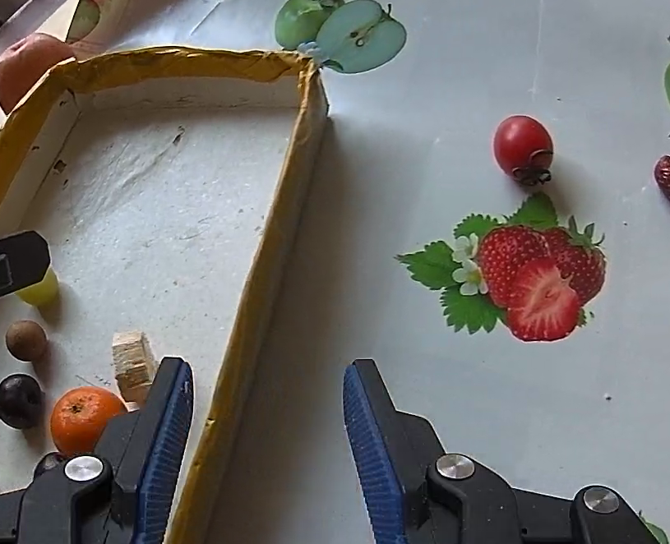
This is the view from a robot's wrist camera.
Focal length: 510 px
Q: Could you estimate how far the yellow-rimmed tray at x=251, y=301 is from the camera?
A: About 18.7 cm from the camera.
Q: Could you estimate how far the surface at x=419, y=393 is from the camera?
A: About 19.7 cm from the camera.
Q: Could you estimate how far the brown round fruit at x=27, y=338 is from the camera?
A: About 21.4 cm from the camera.
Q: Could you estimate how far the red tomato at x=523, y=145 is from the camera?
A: About 21.4 cm from the camera.
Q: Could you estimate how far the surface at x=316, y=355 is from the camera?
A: About 21.2 cm from the camera.
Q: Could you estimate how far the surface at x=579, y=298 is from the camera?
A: About 20.4 cm from the camera.
